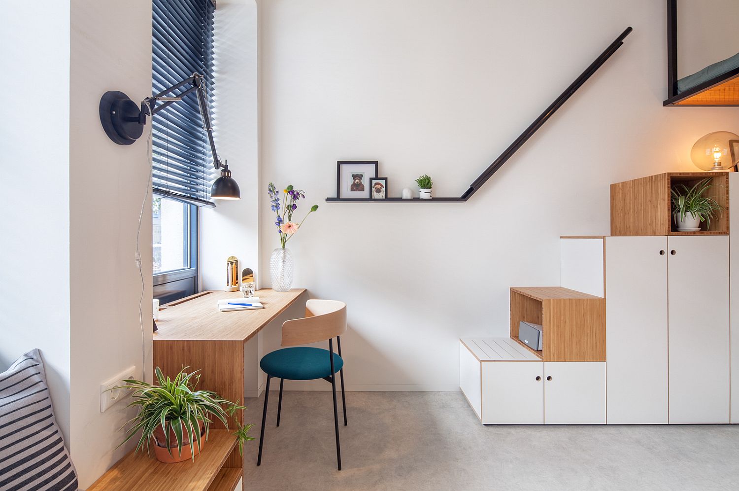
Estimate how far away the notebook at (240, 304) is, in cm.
185.1
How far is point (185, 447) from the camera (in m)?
1.036
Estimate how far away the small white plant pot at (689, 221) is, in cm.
209.6
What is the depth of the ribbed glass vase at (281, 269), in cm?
241.0
